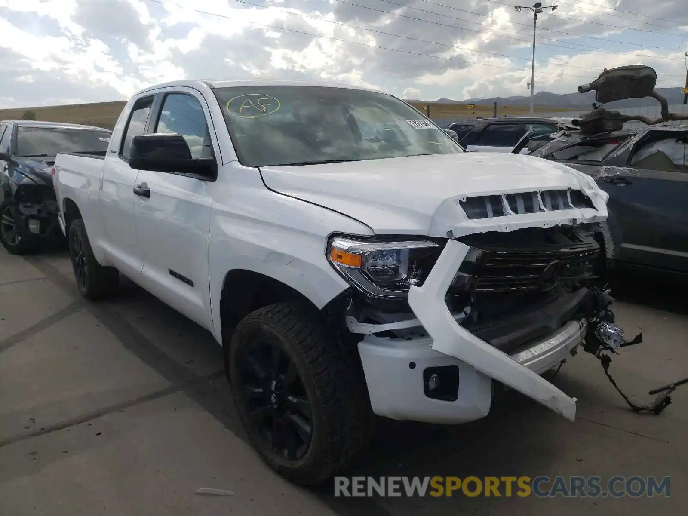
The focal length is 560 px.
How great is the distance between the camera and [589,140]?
218 inches

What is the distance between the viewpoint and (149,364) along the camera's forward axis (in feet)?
13.0

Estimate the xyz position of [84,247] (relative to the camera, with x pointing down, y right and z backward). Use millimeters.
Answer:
(-94, -2331, -5012)

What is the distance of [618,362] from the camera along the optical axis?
12.7 feet

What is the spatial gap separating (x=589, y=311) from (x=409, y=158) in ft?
4.07

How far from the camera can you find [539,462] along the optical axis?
271 cm

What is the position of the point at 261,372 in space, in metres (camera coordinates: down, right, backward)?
(0.53, -0.39, -2.61)

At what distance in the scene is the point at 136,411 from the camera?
3285mm

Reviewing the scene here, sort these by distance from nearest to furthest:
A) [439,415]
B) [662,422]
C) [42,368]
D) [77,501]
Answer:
[439,415] < [77,501] < [662,422] < [42,368]

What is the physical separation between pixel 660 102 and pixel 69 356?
5967mm

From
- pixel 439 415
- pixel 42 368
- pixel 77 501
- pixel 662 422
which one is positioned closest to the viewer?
pixel 439 415

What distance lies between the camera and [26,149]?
7.87 m

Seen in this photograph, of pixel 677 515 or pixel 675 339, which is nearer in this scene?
pixel 677 515

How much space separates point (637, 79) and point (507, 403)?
11.2ft

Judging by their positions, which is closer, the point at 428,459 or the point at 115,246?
the point at 428,459

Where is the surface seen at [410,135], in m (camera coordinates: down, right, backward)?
(-0.77, 0.42, -3.51)

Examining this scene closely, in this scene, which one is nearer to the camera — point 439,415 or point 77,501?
point 439,415

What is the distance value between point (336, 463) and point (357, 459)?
0.52 feet

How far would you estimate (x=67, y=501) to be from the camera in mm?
2492

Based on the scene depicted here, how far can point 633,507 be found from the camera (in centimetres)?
240

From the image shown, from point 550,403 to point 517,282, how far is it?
18.9 inches

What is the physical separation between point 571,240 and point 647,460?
3.83 feet

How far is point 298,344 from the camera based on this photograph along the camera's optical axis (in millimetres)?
2281
